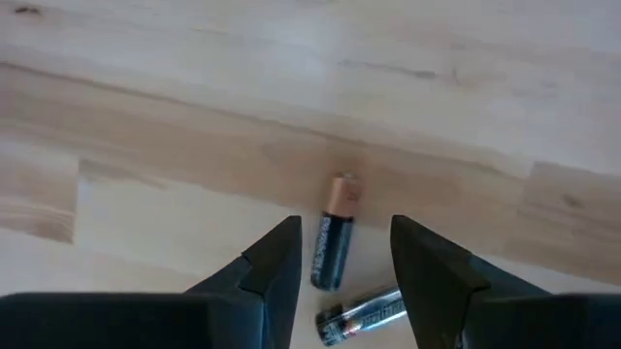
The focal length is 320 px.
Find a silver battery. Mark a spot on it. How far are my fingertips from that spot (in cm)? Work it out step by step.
Where the fingertips would meet: at (345, 232), depth ≈ 10.9 cm
Silver battery: at (360, 316), depth ≈ 13.5 cm
Forward = object depth − fingertip depth = 13.5 − 10.9 = 2.6 cm
Right of the fingertips ≈ 0.9 cm
Down from the fingertips ≈ 4.1 cm
Distance = √(forward² + right² + down²) = √(2.6² + 0.9² + 4.1²) = 4.9 cm
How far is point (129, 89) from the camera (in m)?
0.14
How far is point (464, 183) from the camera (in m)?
0.13
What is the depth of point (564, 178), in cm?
12.7
